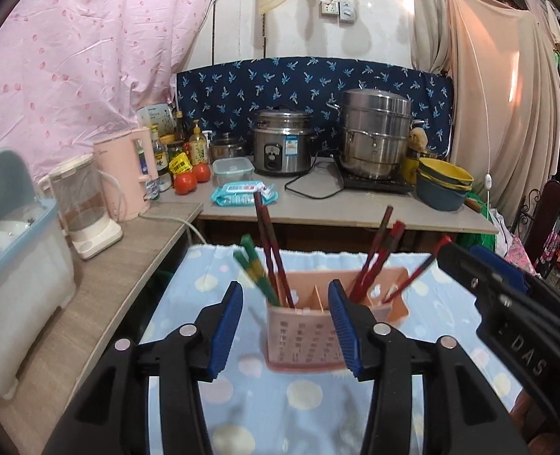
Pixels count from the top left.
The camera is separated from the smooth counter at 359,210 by 67.5 centimetres.
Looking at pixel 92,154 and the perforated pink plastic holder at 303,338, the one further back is pixel 92,154.
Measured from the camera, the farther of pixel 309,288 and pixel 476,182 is pixel 476,182.
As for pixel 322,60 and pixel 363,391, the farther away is pixel 322,60.
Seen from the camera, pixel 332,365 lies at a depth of 28.3 centimetres.
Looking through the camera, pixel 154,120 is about 88.7 centimetres away.
